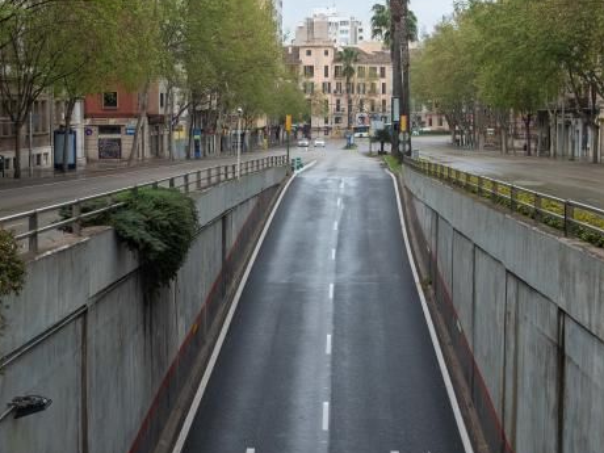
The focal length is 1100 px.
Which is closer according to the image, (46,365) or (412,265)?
(46,365)

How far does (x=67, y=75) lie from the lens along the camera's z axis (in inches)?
2091

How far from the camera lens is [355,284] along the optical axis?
39.3 meters

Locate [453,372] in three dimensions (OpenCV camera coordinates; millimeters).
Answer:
(4010, 3863, 29529)

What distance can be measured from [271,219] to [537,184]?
1767cm

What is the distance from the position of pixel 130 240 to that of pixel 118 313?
4.26 ft

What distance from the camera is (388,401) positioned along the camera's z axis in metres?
27.0

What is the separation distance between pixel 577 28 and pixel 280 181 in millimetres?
19582

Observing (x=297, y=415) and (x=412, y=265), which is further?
(x=412, y=265)

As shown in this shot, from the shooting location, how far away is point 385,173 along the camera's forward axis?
7881 cm

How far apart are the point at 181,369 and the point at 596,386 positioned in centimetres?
1515

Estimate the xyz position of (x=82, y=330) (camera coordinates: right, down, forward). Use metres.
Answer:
(-3.23, 1.52, 16.02)

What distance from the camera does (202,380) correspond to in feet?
93.8

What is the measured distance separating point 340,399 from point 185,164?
45.2m

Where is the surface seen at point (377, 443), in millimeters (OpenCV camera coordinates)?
(1639, 4738, 24304)

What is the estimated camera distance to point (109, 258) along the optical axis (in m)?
17.9

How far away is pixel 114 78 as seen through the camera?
6007 centimetres

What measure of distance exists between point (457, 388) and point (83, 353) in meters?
14.3

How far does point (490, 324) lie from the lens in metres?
23.5

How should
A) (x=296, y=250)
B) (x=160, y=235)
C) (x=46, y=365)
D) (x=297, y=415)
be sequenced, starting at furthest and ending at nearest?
(x=296, y=250) → (x=297, y=415) → (x=160, y=235) → (x=46, y=365)

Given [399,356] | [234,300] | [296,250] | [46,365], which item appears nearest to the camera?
[46,365]

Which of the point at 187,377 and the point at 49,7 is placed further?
the point at 49,7

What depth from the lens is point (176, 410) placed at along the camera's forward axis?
25974mm
